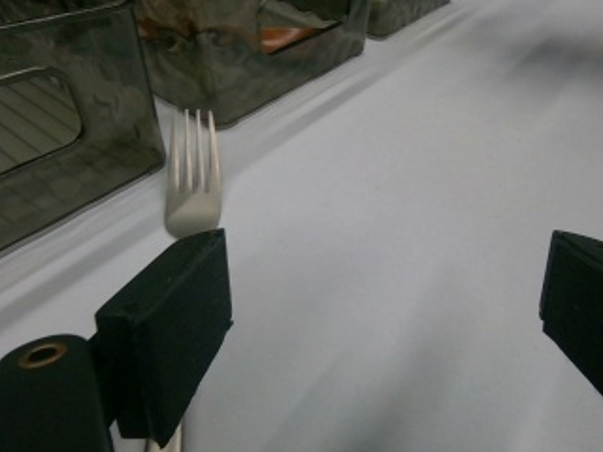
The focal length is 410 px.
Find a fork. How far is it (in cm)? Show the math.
Position in the image: (193, 166)
Endpoints: (168, 173), (219, 173)
Apparent span = 219 - 168 = 51 px
Real span: about 2.4 cm
Depth = focal length * real span / apparent span = 410 * 2.4 / 51 = 19.3 cm
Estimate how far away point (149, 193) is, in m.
0.192
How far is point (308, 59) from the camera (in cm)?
26.1
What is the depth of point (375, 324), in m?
0.158
